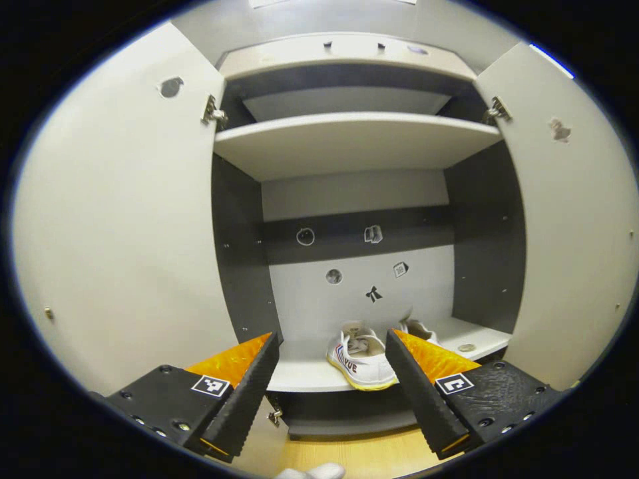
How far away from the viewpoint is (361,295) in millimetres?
495

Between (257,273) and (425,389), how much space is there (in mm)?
394

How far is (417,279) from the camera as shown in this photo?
1.606 ft

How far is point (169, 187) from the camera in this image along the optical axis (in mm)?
161

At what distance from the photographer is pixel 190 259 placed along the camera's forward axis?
0.19 meters

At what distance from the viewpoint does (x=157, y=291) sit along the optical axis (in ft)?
0.45

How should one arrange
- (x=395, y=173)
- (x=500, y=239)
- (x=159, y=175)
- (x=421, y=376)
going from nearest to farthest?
(x=421, y=376) < (x=159, y=175) < (x=500, y=239) < (x=395, y=173)

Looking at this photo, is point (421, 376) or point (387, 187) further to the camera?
point (387, 187)

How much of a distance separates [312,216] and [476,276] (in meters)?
0.41

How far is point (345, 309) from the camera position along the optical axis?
0.50m

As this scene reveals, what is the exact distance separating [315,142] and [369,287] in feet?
1.25

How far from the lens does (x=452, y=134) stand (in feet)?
0.81

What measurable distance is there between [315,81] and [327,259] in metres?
0.43

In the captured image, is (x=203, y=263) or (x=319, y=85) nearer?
(x=203, y=263)

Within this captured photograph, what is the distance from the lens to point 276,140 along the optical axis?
0.876 ft

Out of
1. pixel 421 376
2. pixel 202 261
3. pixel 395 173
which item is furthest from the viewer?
pixel 395 173

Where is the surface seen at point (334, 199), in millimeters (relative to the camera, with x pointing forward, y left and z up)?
(482, -34, 105)

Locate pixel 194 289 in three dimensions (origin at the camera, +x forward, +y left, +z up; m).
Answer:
(0.190, 0.132, -0.058)

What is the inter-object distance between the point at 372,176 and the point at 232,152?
1.067 ft

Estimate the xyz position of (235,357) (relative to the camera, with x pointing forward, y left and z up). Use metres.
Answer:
(0.103, 0.052, -0.080)

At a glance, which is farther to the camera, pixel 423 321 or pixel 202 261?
pixel 423 321

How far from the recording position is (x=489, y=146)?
0.26 m

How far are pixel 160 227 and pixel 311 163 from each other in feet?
1.01
